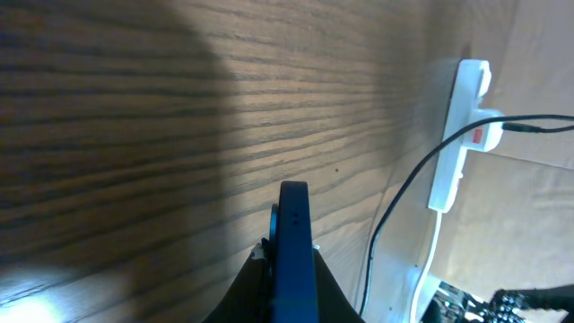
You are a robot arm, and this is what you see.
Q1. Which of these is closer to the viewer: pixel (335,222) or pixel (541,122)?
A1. Pixel (335,222).

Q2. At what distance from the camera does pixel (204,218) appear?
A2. Around 4.4 in.

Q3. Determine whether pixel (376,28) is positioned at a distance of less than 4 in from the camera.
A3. No.

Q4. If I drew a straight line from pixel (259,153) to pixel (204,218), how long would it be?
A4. Around 1.4 in.

